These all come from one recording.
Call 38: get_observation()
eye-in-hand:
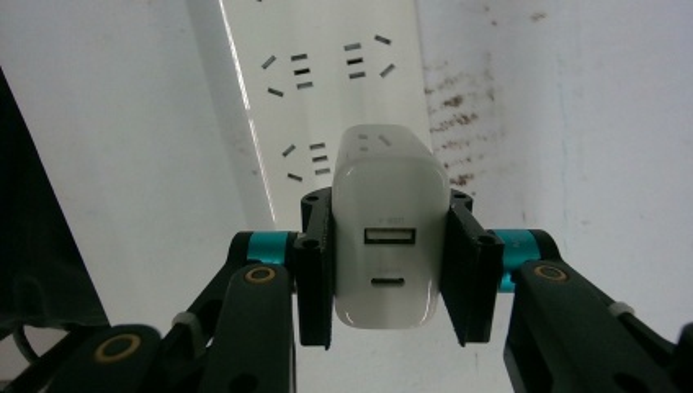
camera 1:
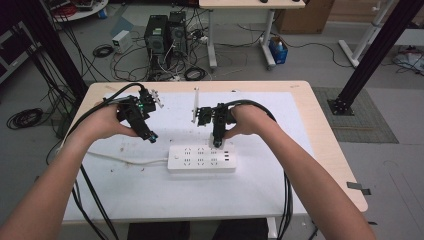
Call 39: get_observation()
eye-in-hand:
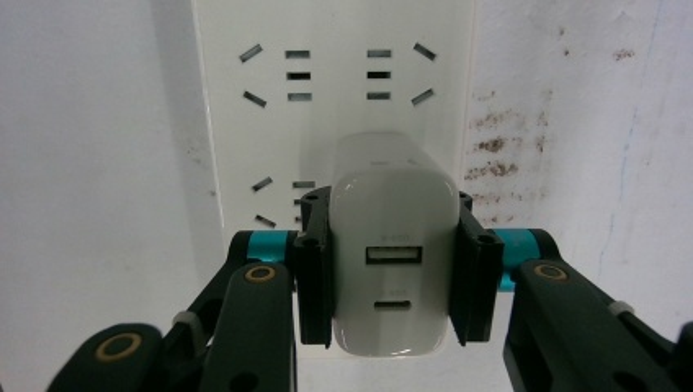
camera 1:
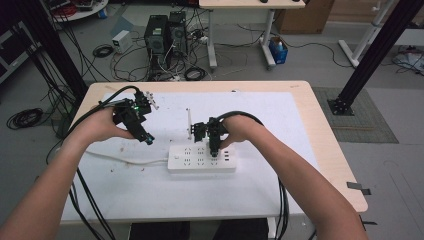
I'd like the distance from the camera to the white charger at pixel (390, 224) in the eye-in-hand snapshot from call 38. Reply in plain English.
The white charger at pixel (390, 224) in the eye-in-hand snapshot from call 38 sits 9.4 cm from the camera.

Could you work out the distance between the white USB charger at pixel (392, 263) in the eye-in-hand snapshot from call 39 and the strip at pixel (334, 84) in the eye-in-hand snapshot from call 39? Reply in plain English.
The 3D distance between the white USB charger at pixel (392, 263) in the eye-in-hand snapshot from call 39 and the strip at pixel (334, 84) in the eye-in-hand snapshot from call 39 comes to 6.0 cm.

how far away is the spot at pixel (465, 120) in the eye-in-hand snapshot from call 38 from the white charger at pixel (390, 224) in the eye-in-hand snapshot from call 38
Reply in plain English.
The real-world distance between the white charger at pixel (390, 224) in the eye-in-hand snapshot from call 38 and the spot at pixel (465, 120) in the eye-in-hand snapshot from call 38 is approximately 13.1 cm.

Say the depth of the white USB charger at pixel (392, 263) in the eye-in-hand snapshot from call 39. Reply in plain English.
The white USB charger at pixel (392, 263) in the eye-in-hand snapshot from call 39 has a depth from the camera of 8.3 cm.

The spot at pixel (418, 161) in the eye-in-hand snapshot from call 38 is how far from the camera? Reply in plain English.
The spot at pixel (418, 161) in the eye-in-hand snapshot from call 38 is at a depth of 8.9 cm.

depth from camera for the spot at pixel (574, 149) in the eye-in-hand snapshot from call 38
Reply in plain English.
Along the camera's viewing axis, the spot at pixel (574, 149) in the eye-in-hand snapshot from call 38 is 20.6 cm out.

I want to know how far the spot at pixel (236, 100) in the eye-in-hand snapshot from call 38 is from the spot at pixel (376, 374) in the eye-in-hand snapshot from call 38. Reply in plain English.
Going straight from the spot at pixel (236, 100) in the eye-in-hand snapshot from call 38 to the spot at pixel (376, 374) in the eye-in-hand snapshot from call 38 covers 20.2 cm.

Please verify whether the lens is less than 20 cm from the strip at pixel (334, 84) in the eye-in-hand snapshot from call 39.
Yes

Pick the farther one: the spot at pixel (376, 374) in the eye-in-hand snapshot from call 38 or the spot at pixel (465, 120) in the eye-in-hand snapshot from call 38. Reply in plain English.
Of the spot at pixel (376, 374) in the eye-in-hand snapshot from call 38 and the spot at pixel (465, 120) in the eye-in-hand snapshot from call 38, the more distant from the viewpoint is the spot at pixel (376, 374) in the eye-in-hand snapshot from call 38.

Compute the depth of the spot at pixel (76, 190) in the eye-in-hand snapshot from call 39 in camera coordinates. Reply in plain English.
From where the picture was taken, the spot at pixel (76, 190) in the eye-in-hand snapshot from call 39 is about 15.0 cm away.

